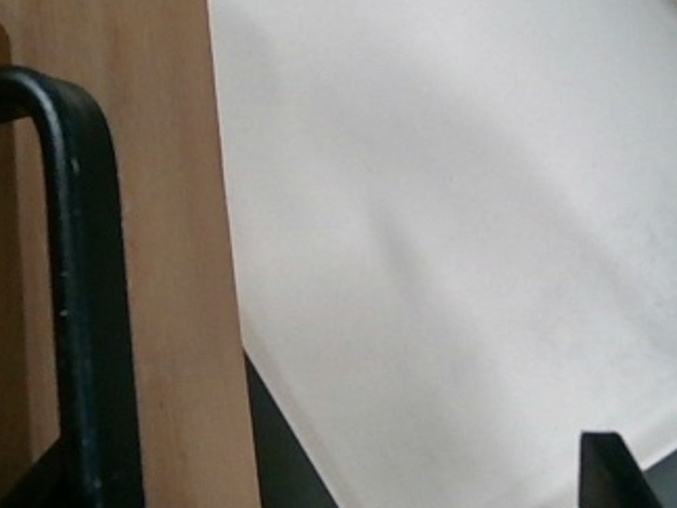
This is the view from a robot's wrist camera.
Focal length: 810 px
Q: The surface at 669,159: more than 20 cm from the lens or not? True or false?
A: True.
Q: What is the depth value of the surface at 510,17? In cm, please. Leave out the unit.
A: 37.1
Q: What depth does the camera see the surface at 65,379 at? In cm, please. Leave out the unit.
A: 13.1
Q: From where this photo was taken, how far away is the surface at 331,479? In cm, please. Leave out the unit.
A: 40.2
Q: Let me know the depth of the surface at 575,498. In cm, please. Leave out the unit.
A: 35.4
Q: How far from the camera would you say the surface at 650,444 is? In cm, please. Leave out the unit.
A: 34.4
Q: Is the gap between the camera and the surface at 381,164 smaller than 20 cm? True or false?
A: False.
